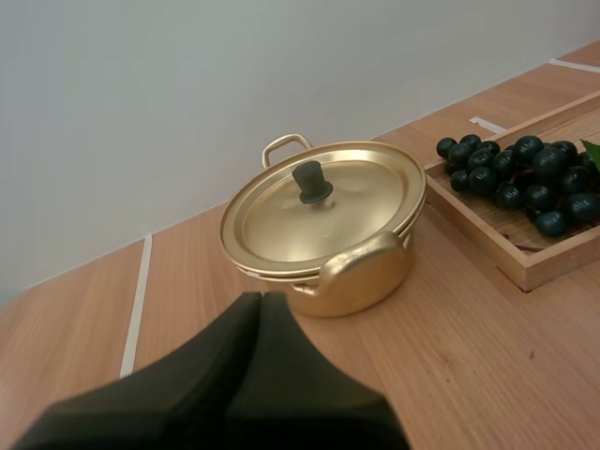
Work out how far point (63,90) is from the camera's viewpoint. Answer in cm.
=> approx. 38.2cm
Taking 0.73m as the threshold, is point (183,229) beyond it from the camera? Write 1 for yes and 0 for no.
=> 0
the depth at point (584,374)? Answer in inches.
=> approx. 7.9in
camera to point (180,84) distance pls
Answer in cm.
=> approx. 40.9cm
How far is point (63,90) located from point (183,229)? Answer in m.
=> approx. 0.203m
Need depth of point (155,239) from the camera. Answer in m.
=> approx. 0.485m
